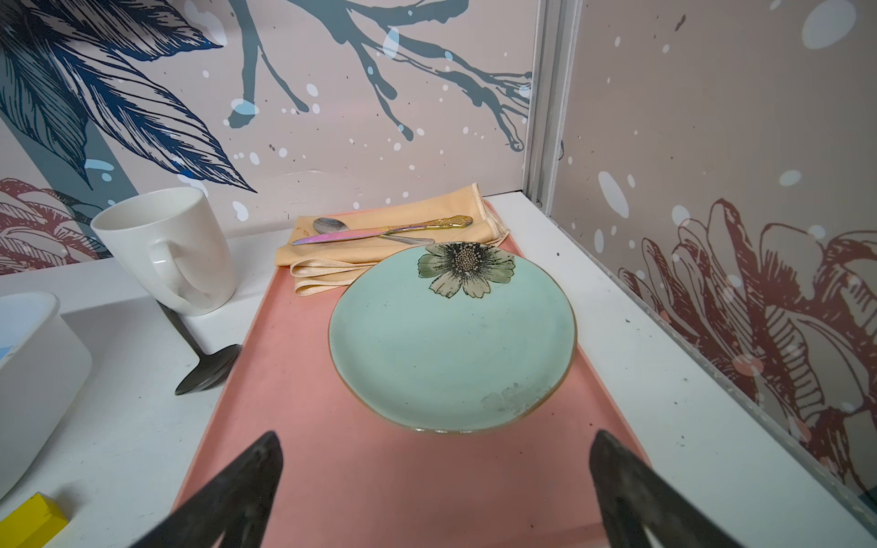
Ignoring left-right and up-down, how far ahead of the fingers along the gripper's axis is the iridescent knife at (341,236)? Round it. About 0.30 meters.
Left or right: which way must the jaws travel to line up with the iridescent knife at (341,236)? Left.
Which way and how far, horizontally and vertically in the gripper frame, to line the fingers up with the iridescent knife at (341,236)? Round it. 0.12 meters to the left, then 0.05 meters down.
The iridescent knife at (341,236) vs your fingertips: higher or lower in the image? Higher.
